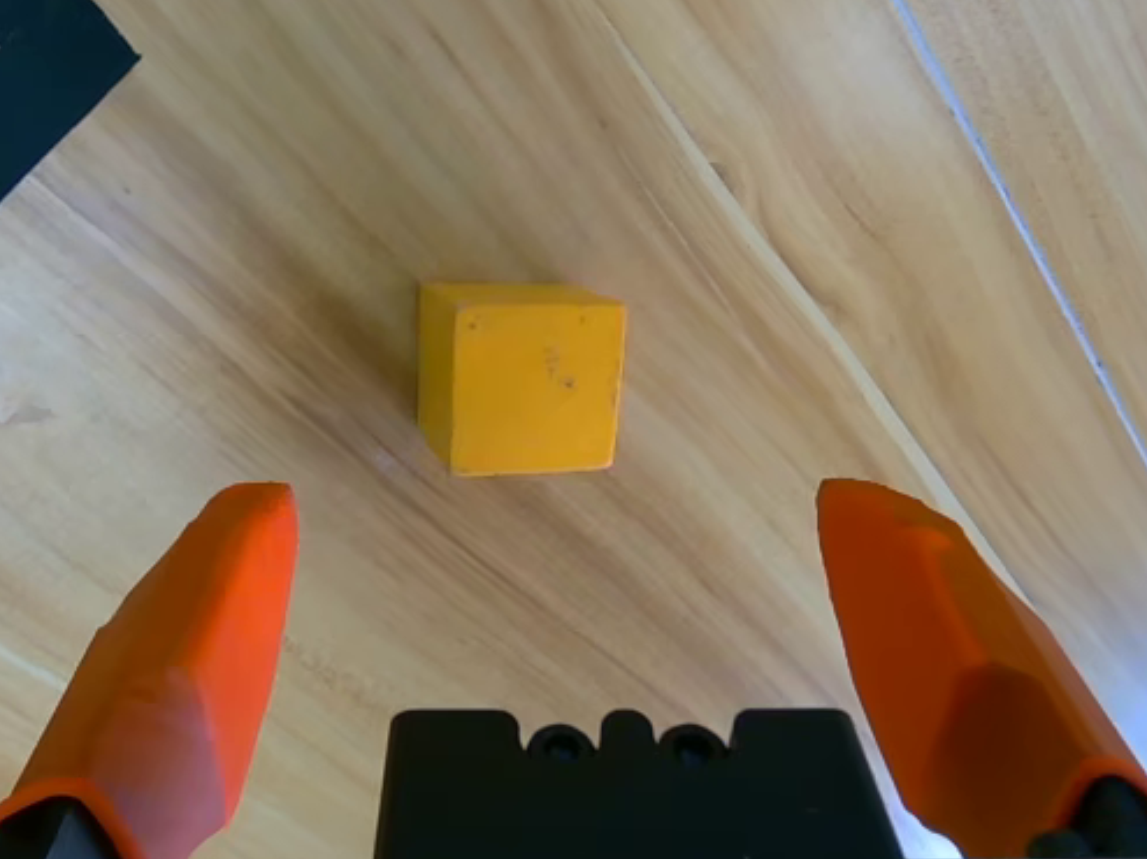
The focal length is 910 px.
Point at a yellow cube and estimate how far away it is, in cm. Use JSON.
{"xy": [523, 377], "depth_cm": 20.4}
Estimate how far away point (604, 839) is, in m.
0.071
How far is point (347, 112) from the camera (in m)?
0.212
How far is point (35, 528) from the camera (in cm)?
22.1
